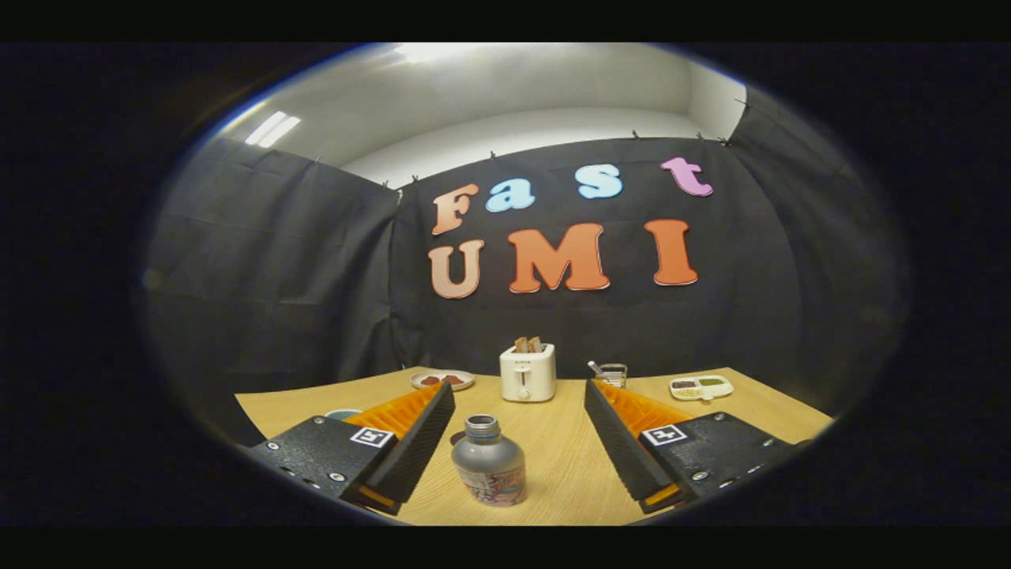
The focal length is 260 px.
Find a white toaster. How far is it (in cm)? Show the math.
Location: (528, 371)
Opposite edges: (501, 375), (555, 371)
Span in the image = sqrt((555 - 501)^2 + (375 - 371)^2) = 54 px
Real span: about 13.8 cm
Depth = focal length * real span / span in the image = 260 * 13.8 / 54 = 66.4 cm
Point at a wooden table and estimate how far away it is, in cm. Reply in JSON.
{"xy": [565, 458], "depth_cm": 33.5}
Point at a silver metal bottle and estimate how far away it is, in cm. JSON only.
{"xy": [488, 462], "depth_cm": 18.9}
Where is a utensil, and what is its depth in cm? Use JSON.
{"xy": [603, 371], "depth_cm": 65.2}
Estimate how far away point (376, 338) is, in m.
1.059
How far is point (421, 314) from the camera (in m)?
1.177
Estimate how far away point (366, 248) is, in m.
1.110
